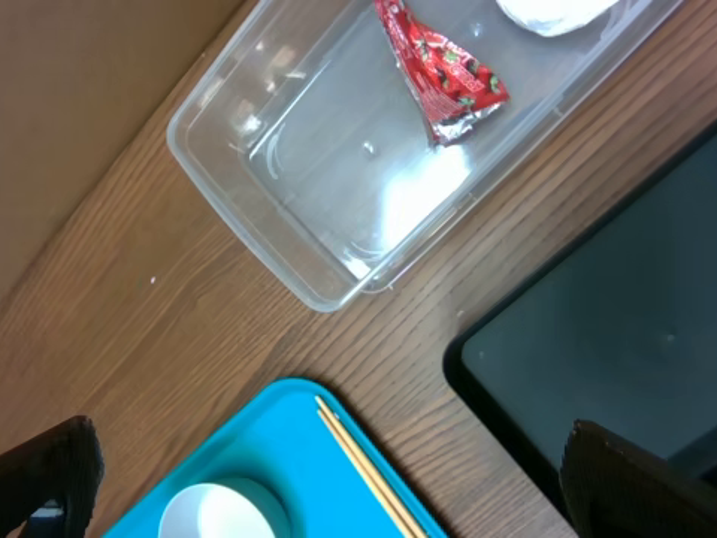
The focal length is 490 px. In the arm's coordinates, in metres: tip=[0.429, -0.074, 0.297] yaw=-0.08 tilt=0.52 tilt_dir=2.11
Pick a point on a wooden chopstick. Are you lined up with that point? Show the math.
Wooden chopstick: pixel (384, 493)
Spot straight below the gripper: (453, 304)
Offset right in the image ≈ -0.054 m
Offset up in the image ≈ -0.161 m
Image right, in the arm's axes = (cos(yaw), sin(yaw)) = (cos(-0.08), sin(-0.08)) = (0.997, -0.080)
Image up, in the arm's axes = (-sin(yaw), cos(yaw)) = (0.080, 0.997)
Move = offset right · image right + offset up · image up = -0.054 · (0.997, -0.080) + (-0.161) · (0.080, 0.997) = (-0.067, -0.156) m
Target = tip + move = (0.429, -0.074) + (-0.067, -0.156) = (0.362, -0.230) m
Distance to move = √((-0.067)² + (-0.156)²) = 0.170 m
Lined up (within 0.02 m)? 0.170 ≥ 0.02, so no
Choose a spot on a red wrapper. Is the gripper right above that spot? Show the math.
Red wrapper: pixel (457, 88)
Spot straight below the gripper: (453, 304)
Offset right in the image ≈ 0.004 m
Offset up in the image ≈ 0.166 m
Image right, in the arm's axes = (cos(yaw), sin(yaw)) = (cos(-0.08), sin(-0.08)) = (0.997, -0.080)
Image up, in the arm's axes = (-sin(yaw), cos(yaw)) = (0.080, 0.997)
Move = offset right · image right + offset up · image up = 0.004 · (0.997, -0.080) + 0.166 · (0.080, 0.997) = (0.017, 0.165) m
Target = tip + move = (0.429, -0.074) + (0.017, 0.165) = (0.446, 0.091) m
Distance to move = √(0.017² + 0.165²) = 0.166 m
Lined up (within 0.02 m)? 0.166 ≥ 0.02, so no
